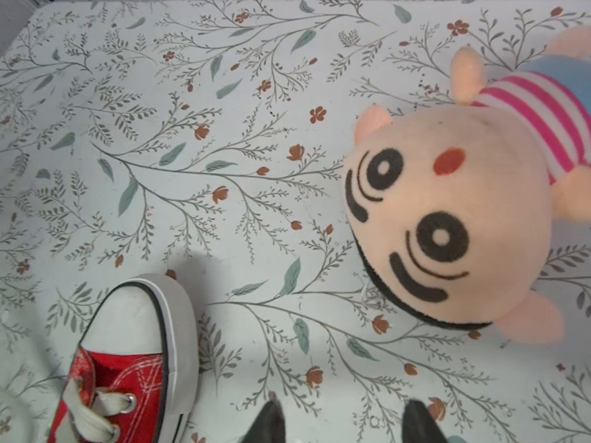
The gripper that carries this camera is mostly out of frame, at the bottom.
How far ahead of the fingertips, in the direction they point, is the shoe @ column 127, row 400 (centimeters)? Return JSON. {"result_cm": 7.7}
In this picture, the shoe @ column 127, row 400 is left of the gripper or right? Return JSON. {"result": "left"}
